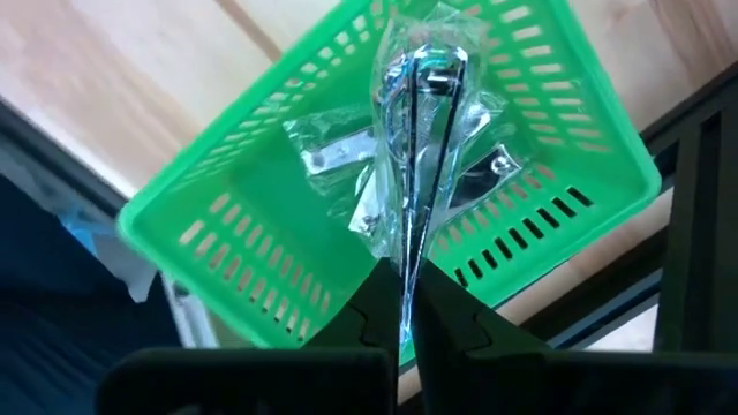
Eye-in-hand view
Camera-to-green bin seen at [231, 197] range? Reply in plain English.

The depth is 171 mm.

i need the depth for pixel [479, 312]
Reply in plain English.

Roughly 71 mm.

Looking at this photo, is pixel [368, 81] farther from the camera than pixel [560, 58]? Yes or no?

yes

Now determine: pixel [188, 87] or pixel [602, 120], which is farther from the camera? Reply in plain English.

The farther one is pixel [188, 87].

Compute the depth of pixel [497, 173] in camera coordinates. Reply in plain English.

I'd say 167 mm.

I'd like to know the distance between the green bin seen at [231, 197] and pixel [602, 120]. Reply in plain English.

Around 150 mm, point to point.

